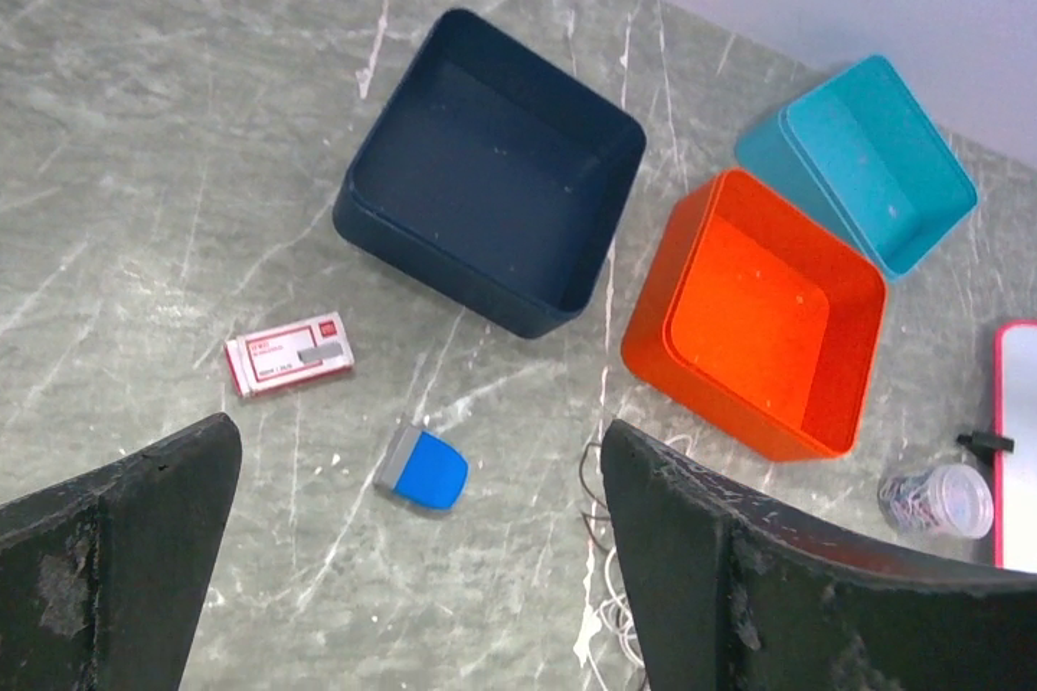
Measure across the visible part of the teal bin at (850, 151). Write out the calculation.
Physical size ≈ 20.4 cm
Edge pixels: (802, 95), (919, 261)
Size in the image = sqrt((919 - 802)^2 + (261 - 95)^2) = 203 px
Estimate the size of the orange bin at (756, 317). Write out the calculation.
Physical size ≈ 19.9 cm
Edge pixels: (657, 252), (867, 385)
Size in the image = sqrt((867 - 657)^2 + (385 - 252)^2) = 249 px
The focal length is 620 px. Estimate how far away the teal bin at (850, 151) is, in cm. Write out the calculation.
Distance = focal length * physical size / size in the image = 620 * 20.4 / 203 = 62.3 cm
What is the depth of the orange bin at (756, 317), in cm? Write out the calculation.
Distance = focal length * physical size / size in the image = 620 * 19.9 / 249 = 49.6 cm
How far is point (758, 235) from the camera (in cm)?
55.8
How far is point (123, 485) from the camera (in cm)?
9.5
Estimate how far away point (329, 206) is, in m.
0.443
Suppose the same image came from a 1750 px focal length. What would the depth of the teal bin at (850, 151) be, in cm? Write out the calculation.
Distance = focal length * physical size / size in the image = 1750 * 20.4 / 203 = 175.9 cm
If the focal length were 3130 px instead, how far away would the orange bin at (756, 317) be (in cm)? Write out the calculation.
Distance = focal length * physical size / size in the image = 3130 * 19.9 / 249 = 250.1 cm
